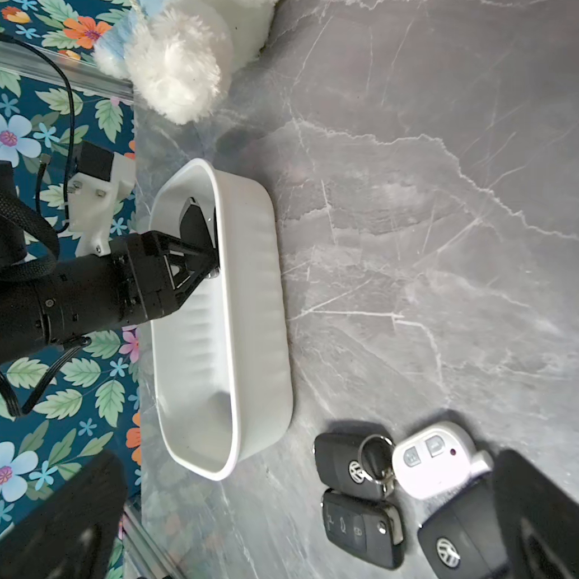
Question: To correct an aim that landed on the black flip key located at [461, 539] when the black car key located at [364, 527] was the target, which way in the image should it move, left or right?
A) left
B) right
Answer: A)

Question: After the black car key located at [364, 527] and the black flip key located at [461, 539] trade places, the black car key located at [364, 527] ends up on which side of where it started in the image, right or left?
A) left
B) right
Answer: B)

